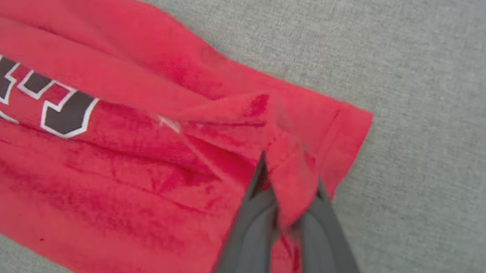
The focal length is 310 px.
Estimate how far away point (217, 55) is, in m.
0.175
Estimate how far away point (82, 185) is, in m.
0.167
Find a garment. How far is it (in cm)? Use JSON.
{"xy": [99, 170], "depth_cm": 16.9}
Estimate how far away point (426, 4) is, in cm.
17.5
